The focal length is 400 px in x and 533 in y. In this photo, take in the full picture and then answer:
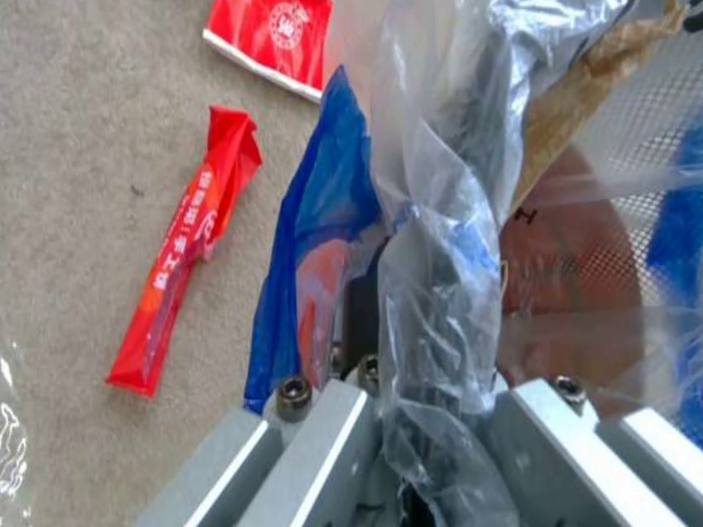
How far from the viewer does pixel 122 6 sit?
16.53 inches

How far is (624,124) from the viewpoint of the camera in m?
0.18

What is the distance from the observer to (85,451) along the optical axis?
33.5 cm

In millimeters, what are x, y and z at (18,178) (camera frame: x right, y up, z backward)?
(-285, 55, -350)

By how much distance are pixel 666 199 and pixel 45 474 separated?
44.1cm

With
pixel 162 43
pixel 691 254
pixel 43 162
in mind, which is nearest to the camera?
pixel 691 254

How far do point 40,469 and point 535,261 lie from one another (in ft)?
1.25

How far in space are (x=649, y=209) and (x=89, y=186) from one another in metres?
0.43

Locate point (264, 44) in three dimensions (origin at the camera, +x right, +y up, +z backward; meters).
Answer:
(-0.098, 0.187, -0.462)

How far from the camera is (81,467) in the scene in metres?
0.33

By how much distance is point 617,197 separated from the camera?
0.20 meters

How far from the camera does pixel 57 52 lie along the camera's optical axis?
0.38 meters

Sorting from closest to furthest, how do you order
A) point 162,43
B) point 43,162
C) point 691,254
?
point 691,254 → point 43,162 → point 162,43

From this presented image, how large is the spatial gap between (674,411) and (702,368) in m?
0.02

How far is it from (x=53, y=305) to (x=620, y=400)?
416 millimetres

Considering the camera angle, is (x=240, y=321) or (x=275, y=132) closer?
(x=240, y=321)

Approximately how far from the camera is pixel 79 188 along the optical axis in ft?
1.21

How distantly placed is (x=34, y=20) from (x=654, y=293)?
515 millimetres

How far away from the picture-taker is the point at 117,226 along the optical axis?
377 millimetres

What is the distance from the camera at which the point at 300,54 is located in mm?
480

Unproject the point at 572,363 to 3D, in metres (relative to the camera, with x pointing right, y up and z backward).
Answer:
(0.117, -0.040, -0.209)

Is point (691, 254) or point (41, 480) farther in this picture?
point (41, 480)
